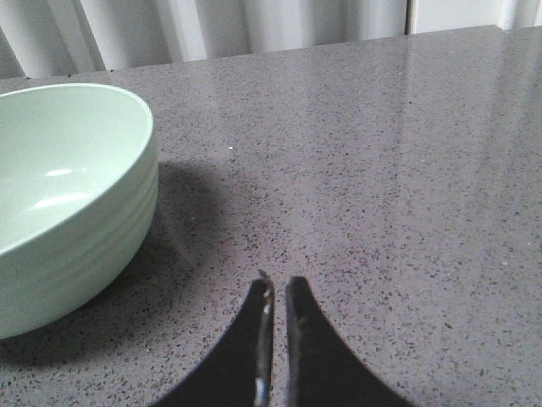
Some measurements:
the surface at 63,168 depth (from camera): 337 mm
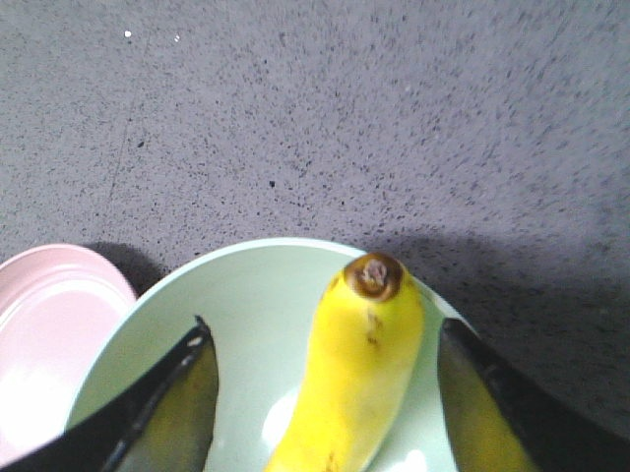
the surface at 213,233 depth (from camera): 336 mm
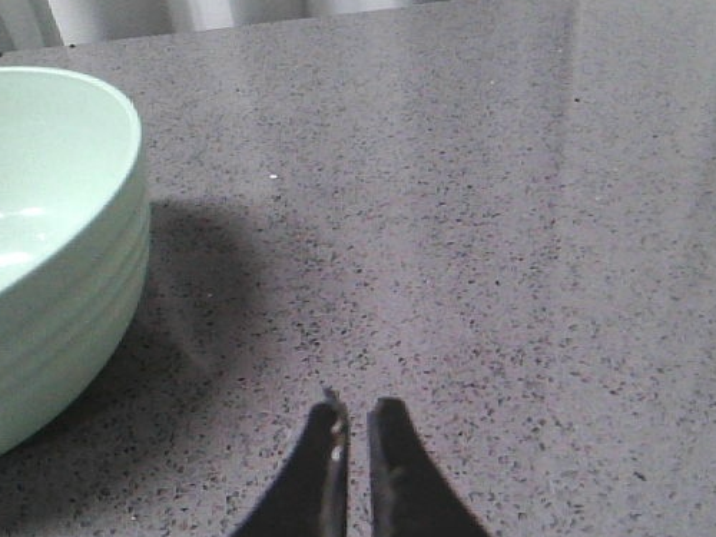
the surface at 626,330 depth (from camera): 281 mm
